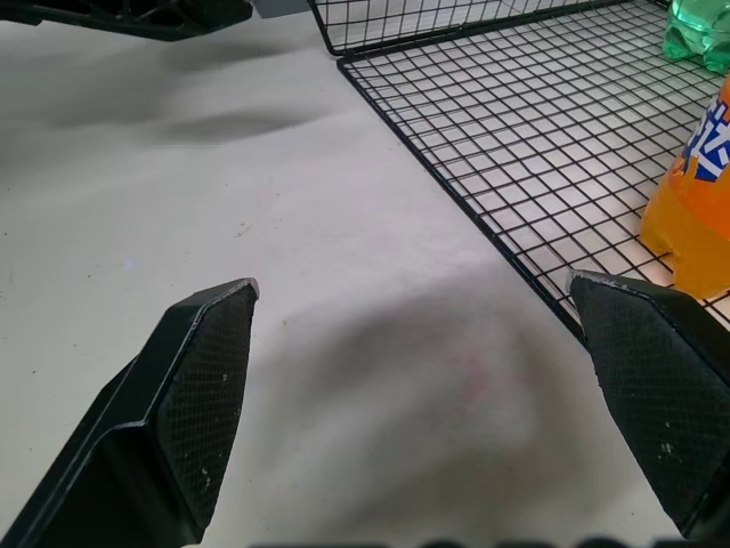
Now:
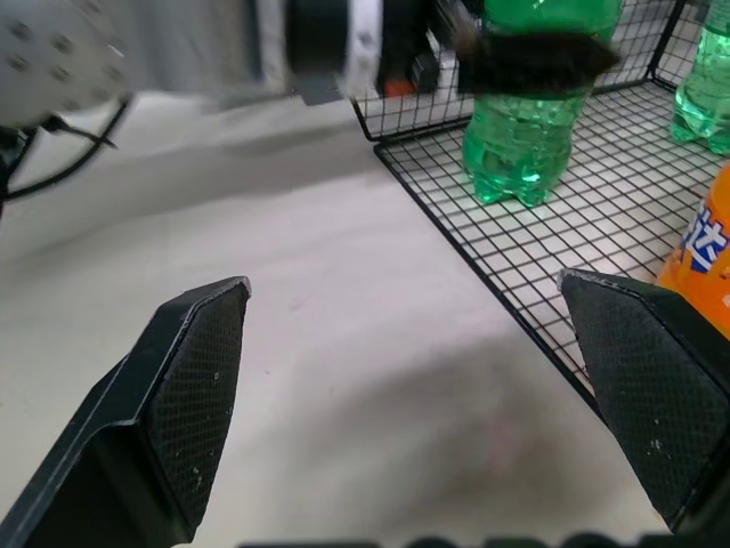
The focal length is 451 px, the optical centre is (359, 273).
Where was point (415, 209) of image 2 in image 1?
[384, 128]
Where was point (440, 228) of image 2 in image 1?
[412, 149]
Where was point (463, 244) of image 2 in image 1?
[437, 165]
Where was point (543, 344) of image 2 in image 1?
[525, 270]
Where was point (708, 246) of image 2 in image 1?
[720, 147]
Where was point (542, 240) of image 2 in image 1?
[524, 160]
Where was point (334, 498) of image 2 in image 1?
[286, 445]
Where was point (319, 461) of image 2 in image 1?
[269, 404]
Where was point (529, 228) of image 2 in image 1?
[510, 148]
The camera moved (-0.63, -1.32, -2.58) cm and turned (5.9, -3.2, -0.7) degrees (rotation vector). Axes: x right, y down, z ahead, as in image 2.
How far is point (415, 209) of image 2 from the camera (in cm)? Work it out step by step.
Match in image 1: (384, 128)
Lens distortion: small
Without the rotation = (384, 128) rotated by (-5.9, 3.2, 0.7) degrees = (410, 178)
Shift in y = 178 - 209 = -31 px
Pixels from centre = 178 - 273 = -95 px
Depth = (focal length × move down - pixels from centre × move ahead) / shift = (451 × (-1.32) - (-95) × (-2.58)) / (-31) = (-595.32 - 245.1) / (-31) = -840.42 / (-31) = 27.1 cm
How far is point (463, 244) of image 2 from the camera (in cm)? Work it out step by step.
Match in image 1: (437, 165)
Lens distortion: small
Without the rotation = (437, 165) rotated by (-5.9, 3.2, 0.7) degrees = (463, 213)
Shift in y = 213 - 244 = -31 px
Pixels from centre = 213 - 273 = -60 px
Depth = (focal length × move down - pixels from centre × move ahead) / shift = (451 × (-1.32) - (-60) × (-2.58)) / (-31) = (-595.32 - 154.8) / (-31) = -750.12 / (-31) = 24.2 cm
